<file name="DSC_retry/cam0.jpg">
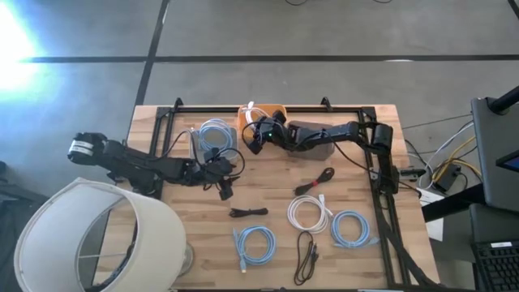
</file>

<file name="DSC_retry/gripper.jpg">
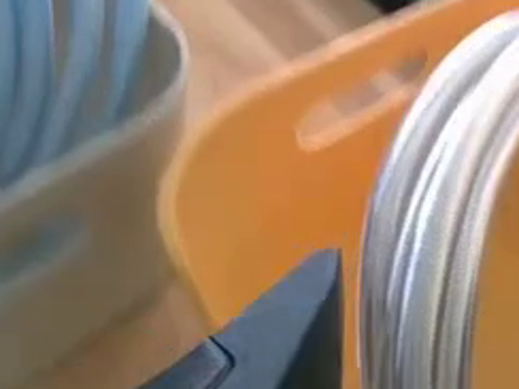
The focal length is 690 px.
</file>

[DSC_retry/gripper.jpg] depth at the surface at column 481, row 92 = 4.0 in.
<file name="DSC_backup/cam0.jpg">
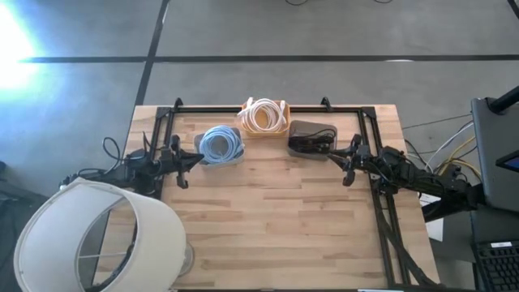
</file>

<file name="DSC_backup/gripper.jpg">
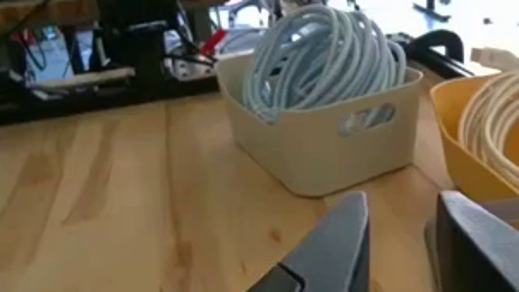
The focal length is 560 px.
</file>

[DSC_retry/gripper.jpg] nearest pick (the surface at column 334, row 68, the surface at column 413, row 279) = The surface at column 413, row 279.
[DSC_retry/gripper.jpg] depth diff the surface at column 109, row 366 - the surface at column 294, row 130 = 1.2 in.
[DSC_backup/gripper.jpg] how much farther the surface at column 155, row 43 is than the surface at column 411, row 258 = 14.1 in.
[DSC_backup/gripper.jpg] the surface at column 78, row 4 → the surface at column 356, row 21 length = 49.7 in.
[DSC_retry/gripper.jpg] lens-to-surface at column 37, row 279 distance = 6.9 in.
